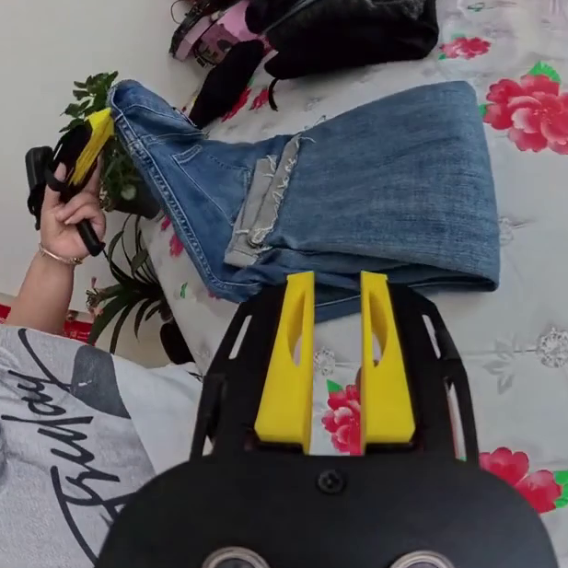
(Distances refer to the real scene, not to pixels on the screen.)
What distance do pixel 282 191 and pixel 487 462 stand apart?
20.03 inches

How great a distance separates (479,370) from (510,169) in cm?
24.5

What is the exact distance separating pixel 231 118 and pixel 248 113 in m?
0.12

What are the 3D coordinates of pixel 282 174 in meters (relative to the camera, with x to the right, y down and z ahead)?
(-0.007, -0.213, 0.478)

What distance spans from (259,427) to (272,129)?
0.68m

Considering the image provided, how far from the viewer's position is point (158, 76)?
1016mm

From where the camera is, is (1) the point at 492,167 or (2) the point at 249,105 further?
(2) the point at 249,105

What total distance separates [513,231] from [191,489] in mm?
334

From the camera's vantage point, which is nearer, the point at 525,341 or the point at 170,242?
the point at 525,341

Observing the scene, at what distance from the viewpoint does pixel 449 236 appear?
0.767 feet

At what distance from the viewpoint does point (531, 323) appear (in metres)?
0.18

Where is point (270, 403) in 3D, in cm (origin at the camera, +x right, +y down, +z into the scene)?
(-0.5, 3.3, 6.8)

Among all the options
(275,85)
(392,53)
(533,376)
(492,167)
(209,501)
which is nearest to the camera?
(209,501)

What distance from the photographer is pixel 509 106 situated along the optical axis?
0.22 meters

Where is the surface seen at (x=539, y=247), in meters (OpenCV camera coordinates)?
(0.268, -0.040, 0.183)

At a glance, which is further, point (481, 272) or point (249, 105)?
point (249, 105)

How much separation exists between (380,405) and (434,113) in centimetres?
39.7

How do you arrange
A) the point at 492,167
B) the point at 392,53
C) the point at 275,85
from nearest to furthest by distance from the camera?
the point at 492,167 → the point at 392,53 → the point at 275,85

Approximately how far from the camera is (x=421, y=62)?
33.3cm

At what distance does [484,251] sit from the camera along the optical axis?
0.21 m

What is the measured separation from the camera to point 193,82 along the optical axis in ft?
3.75

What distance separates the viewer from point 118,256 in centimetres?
133.2

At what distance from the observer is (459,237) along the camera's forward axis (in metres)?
0.23
